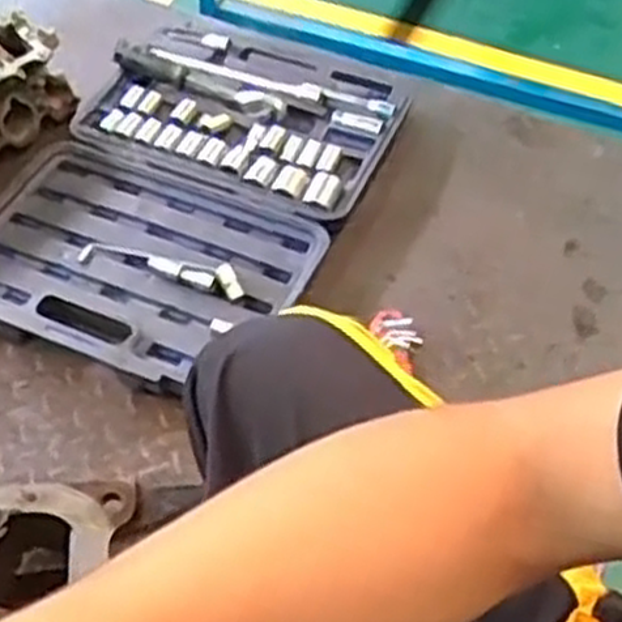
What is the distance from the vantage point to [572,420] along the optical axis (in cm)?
34.7

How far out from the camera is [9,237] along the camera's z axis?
43.48 inches

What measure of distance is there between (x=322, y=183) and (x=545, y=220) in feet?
0.867

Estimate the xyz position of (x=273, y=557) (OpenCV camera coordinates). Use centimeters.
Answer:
(-1.1, 7.2, 29.3)

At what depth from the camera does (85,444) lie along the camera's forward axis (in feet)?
3.203

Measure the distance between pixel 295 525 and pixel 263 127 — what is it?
0.966m

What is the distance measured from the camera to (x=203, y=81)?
1270mm

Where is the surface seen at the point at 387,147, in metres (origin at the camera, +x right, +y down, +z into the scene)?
(0.091, -0.197, 1.201)

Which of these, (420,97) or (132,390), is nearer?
(132,390)

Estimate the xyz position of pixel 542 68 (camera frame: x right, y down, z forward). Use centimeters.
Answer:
(53.7, -56.3, 233.8)

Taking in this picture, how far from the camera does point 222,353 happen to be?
0.560 m

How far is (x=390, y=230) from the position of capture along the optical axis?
114.2 centimetres

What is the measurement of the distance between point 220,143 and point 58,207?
0.207m

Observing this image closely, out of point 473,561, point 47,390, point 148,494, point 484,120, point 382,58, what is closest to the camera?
point 473,561

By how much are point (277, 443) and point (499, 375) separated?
0.523 meters

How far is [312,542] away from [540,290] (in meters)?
0.846

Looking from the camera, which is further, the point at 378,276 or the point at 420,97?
the point at 420,97

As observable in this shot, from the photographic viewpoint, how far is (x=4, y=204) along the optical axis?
44.31 inches

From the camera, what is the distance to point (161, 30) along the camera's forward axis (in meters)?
1.356

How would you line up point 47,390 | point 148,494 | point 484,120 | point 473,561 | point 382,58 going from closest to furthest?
point 473,561 < point 148,494 < point 47,390 < point 484,120 < point 382,58

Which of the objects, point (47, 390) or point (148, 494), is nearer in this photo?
point (148, 494)

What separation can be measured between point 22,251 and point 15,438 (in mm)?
230

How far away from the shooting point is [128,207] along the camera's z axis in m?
1.136
